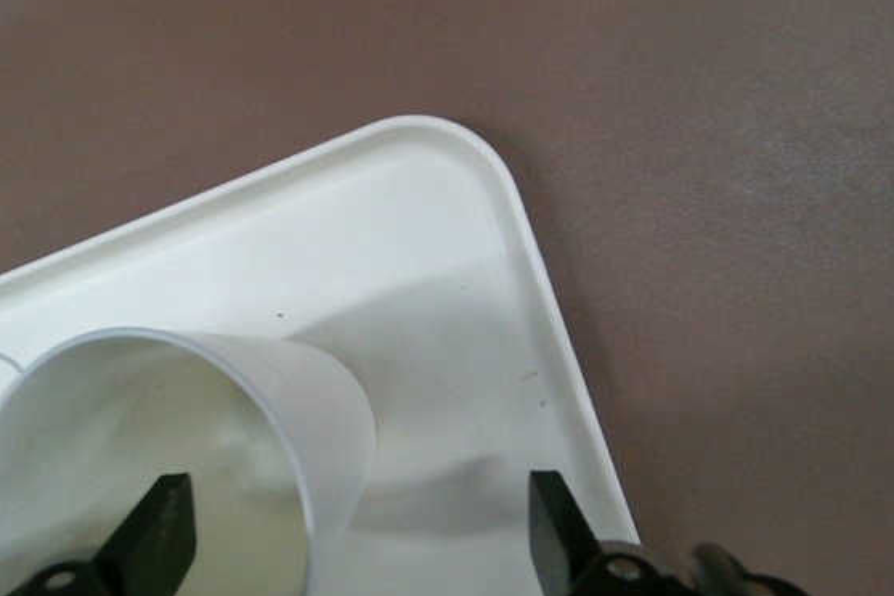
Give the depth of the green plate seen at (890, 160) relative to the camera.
I can't spot any green plate.
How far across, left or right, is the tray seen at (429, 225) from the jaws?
It's 2.0 cm right.
